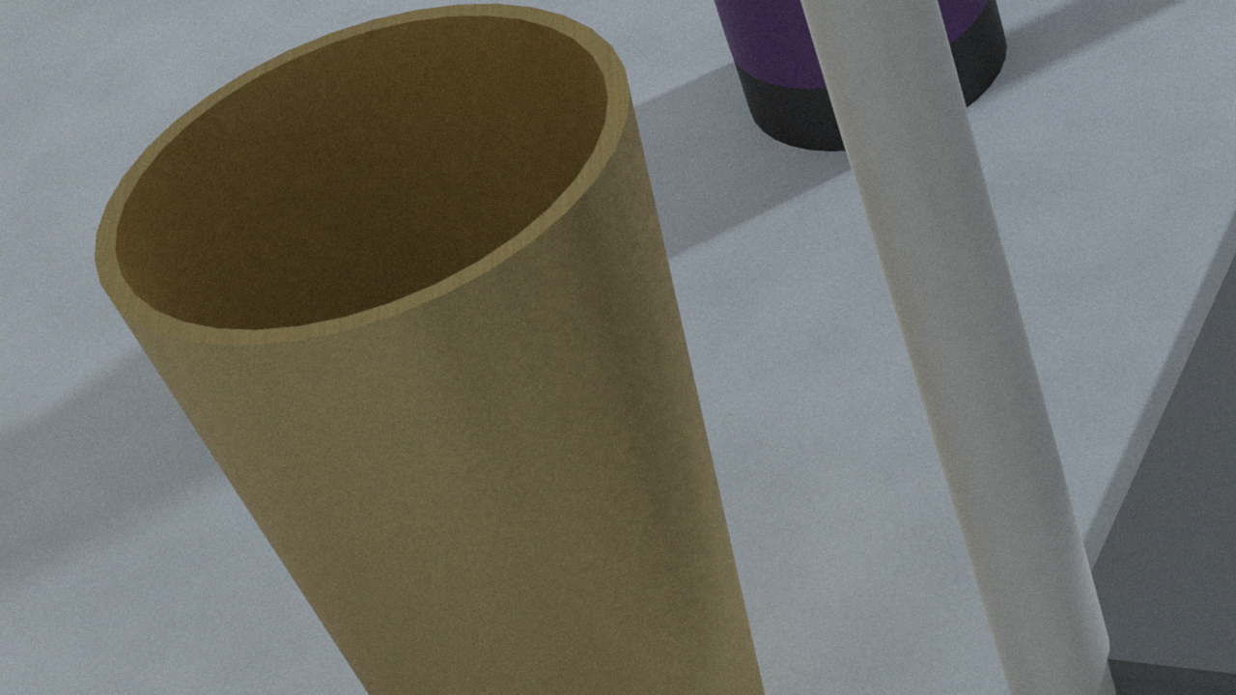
### Compute the depth of the cup at (462, 404) in camera coordinates.
A: 37.4 centimeters
B: 3.8 centimeters
C: 17.5 centimeters
D: 8.2 centimeters
A

### camera to the point at (708, 396) longer than camera to the point at (977, 403)?
A: Yes
B: No
A

### For this image, determine the depth of the point at (591, 501).
A: 18.7 centimeters
B: 174.8 centimeters
C: 82.9 centimeters
D: 39.3 centimeters
D

### How far is the point at (747, 694) from where the picture was taken?
A: 26.2 centimeters
B: 44.0 centimeters
B

### camera to the point at (846, 13) distance pls
A: 16.3 centimeters
B: 35.2 centimeters
B

### What's the distance to the point at (1038, 385) from the camera position?
A: 88.0 centimeters
B: 58.8 centimeters
C: 39.3 centimeters
D: 131.7 centimeters
C

